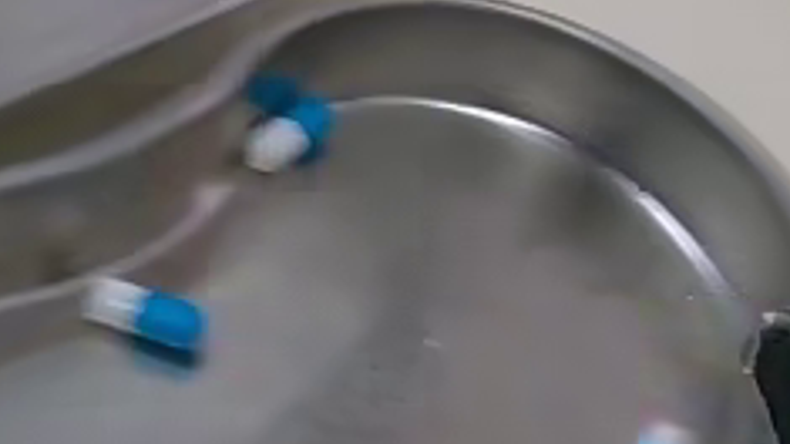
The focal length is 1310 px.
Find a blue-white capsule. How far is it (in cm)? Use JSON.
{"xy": [166, 321], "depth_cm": 20.1}
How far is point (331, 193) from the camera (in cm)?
23.1
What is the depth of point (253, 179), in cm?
22.9
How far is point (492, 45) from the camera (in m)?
0.252
